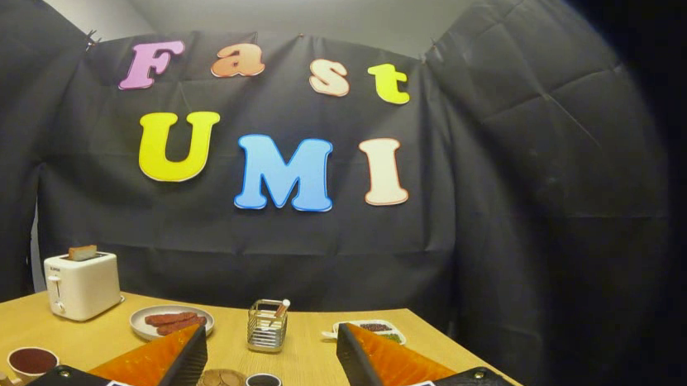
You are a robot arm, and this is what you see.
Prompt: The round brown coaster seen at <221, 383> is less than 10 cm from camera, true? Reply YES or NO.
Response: NO

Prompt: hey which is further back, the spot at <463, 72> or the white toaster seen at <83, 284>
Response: The spot at <463, 72>, by depth.

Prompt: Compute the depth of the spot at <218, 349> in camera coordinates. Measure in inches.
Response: Maybe 15.4 in.

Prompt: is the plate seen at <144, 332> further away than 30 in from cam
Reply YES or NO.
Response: NO

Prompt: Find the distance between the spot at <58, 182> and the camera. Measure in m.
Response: Roughly 0.690 m.

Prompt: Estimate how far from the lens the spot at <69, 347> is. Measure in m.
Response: Estimated at 0.218 m.

